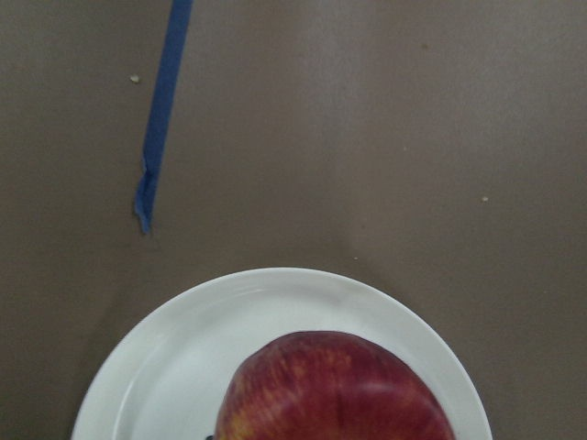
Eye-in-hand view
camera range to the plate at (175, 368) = 20.0 cm
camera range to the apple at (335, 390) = 15.9 cm
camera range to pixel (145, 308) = 20.6 cm
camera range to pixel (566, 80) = 21.8 cm
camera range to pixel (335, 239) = 21.0 cm
